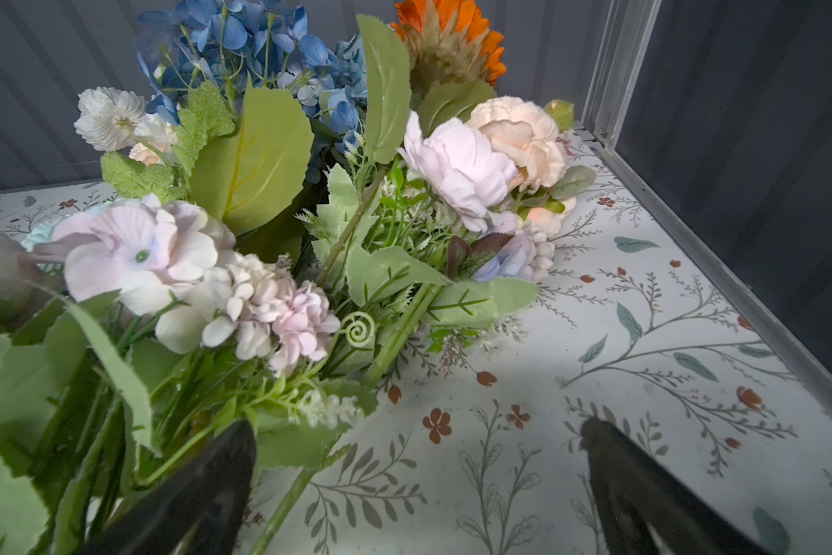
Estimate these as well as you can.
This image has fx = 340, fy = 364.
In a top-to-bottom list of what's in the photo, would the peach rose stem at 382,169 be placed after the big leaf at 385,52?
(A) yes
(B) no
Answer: (A)
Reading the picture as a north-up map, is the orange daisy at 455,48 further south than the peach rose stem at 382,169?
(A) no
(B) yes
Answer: (A)
